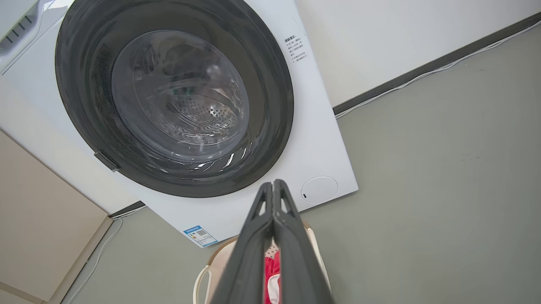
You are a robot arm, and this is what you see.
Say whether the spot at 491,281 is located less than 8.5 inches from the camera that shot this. No.
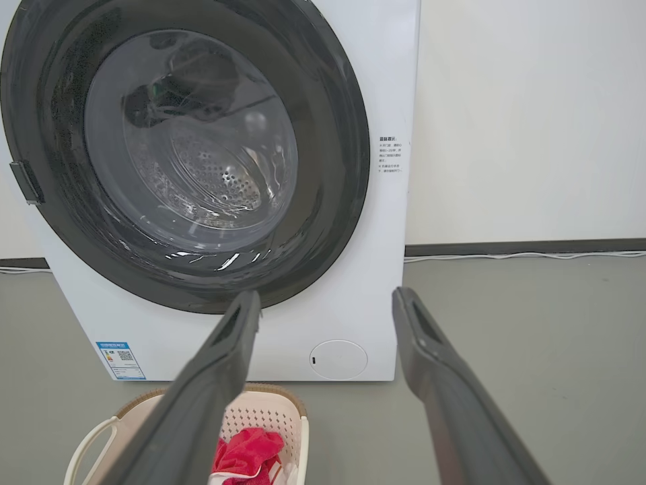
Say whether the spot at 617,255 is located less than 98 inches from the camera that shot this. Yes.
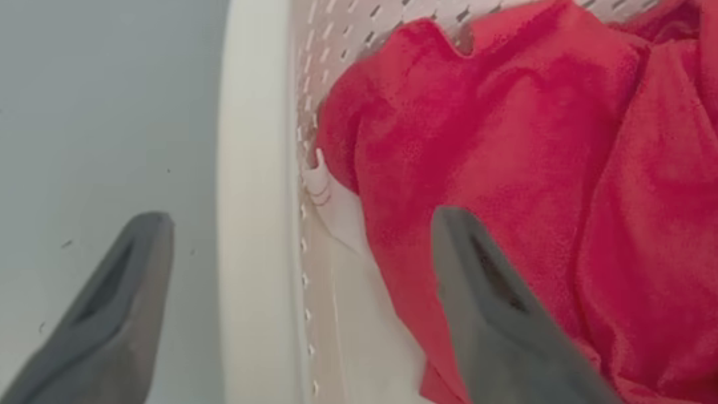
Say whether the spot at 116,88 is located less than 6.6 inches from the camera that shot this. No.
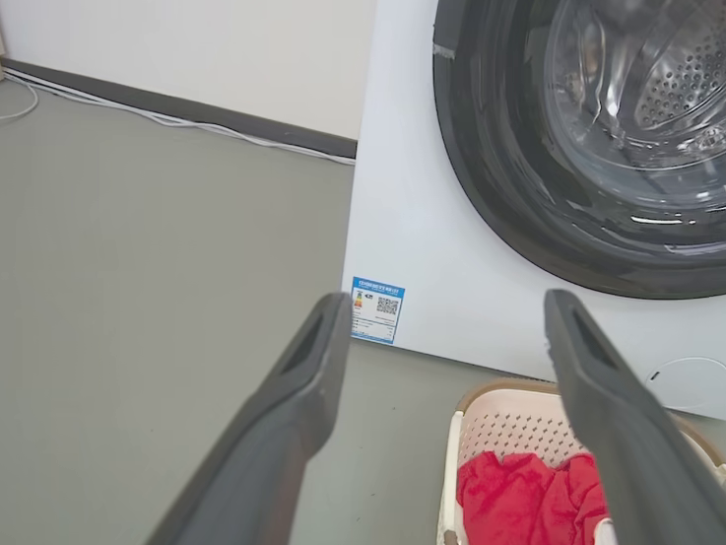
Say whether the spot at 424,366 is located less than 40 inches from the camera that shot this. Yes.
